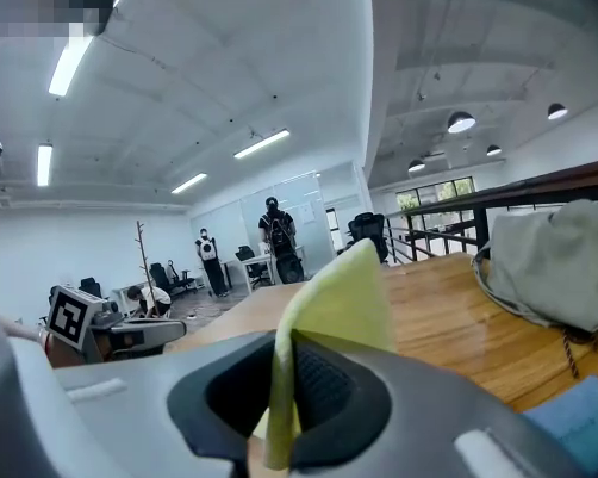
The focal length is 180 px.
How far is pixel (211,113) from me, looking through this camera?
approximately 290.2cm
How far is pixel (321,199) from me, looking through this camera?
approximately 411.7cm
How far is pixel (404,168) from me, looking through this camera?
approximately 543.1cm
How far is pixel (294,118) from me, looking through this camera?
approximately 370.2cm
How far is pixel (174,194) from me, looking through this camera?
approximately 469.6cm
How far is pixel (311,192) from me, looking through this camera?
approximately 417.3cm
